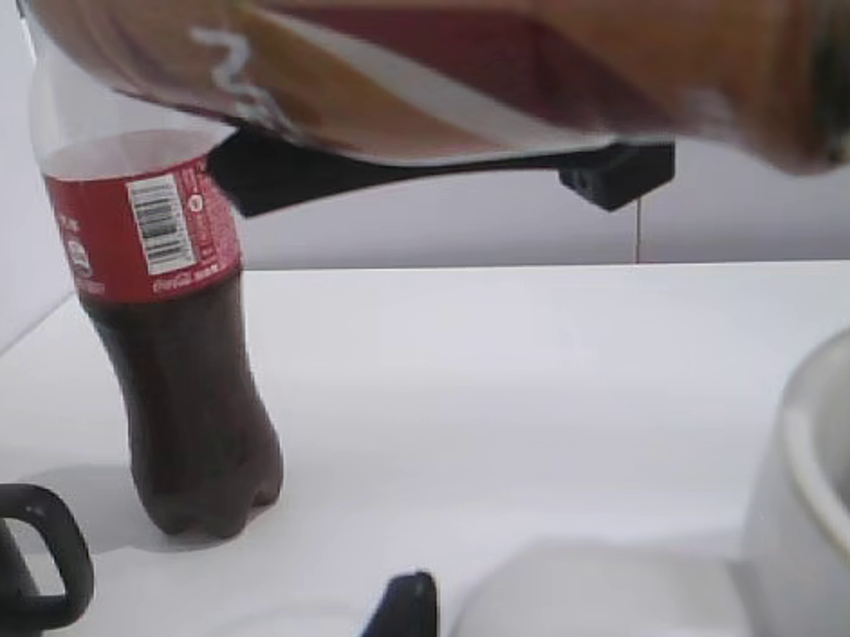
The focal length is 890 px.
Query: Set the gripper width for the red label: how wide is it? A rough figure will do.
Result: 58 millimetres
